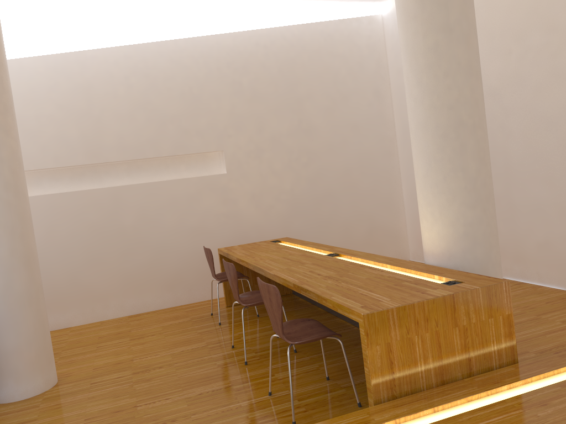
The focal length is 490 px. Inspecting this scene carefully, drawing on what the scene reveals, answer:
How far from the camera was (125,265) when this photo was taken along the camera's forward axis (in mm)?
5203

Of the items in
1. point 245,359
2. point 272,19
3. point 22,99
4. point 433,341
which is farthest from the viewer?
point 272,19

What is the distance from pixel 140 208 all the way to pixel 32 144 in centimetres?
123

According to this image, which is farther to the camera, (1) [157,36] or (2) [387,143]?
(2) [387,143]

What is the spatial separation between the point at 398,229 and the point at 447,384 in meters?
4.22

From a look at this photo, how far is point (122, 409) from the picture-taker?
2852 mm

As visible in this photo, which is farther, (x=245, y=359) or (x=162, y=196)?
(x=162, y=196)

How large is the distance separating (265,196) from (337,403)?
11.0 feet

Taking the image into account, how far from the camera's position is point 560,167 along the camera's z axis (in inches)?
157

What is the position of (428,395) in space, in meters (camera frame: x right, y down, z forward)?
(0.61, 0.76, 2.04)

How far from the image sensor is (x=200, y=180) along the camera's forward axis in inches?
214

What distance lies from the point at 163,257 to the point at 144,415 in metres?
2.72

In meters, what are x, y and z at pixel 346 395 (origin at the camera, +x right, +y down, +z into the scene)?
(0.34, 1.00, 2.66)

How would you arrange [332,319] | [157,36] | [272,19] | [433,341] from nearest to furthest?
[433,341] < [332,319] < [157,36] < [272,19]

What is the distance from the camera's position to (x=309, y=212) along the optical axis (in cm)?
585

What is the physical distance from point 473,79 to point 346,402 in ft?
6.15

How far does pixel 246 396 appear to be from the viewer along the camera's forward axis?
282cm

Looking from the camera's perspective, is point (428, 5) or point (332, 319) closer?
point (428, 5)

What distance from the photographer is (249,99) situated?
18.4 ft

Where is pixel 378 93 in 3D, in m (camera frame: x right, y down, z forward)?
(1.19, -1.48, 6.12)

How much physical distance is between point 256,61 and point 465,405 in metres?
4.56

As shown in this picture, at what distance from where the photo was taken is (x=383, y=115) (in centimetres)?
615

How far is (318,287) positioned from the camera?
262 centimetres
